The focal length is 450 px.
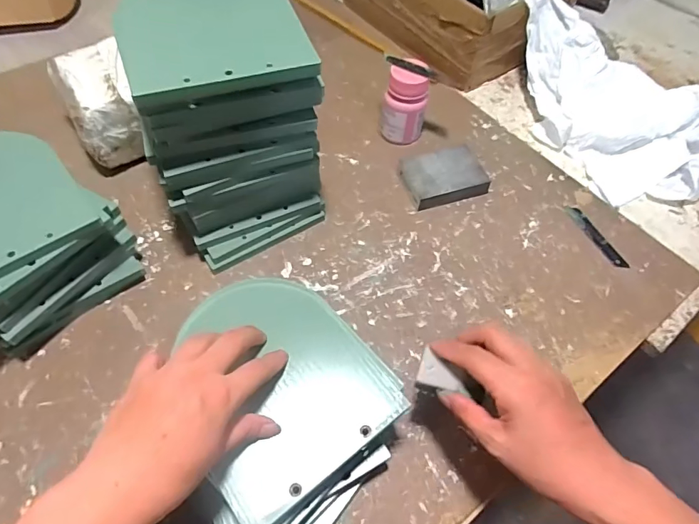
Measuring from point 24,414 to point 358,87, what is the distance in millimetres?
587

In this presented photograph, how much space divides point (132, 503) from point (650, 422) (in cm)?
148.6

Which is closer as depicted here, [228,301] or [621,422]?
[228,301]

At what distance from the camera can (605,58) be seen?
65.9 cm

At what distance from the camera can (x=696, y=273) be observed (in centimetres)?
54.1

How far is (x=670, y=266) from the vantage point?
21.19 inches

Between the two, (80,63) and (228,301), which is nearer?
(228,301)

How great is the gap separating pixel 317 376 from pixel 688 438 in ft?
4.536

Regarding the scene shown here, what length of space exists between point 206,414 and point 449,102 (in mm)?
575

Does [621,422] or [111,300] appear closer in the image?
[111,300]

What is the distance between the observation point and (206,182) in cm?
43.1

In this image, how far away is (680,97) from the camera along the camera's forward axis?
63.8 centimetres

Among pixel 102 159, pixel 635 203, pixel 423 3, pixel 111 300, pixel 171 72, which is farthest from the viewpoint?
pixel 423 3

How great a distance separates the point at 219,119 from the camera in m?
0.386

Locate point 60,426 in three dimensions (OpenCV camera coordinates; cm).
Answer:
(-26.8, 15.2, 41.6)

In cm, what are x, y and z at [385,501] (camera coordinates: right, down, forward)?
(3.1, 20.9, 39.2)

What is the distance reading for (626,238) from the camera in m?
0.559

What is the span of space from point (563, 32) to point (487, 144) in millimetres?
204

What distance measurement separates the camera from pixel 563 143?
0.655 metres

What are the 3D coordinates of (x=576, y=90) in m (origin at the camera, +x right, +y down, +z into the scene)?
(0.336, -0.255, 0.665)

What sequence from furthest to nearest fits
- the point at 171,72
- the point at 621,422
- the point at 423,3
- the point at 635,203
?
the point at 621,422, the point at 423,3, the point at 635,203, the point at 171,72

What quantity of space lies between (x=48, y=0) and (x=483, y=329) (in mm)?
820

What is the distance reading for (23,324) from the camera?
16.44 inches
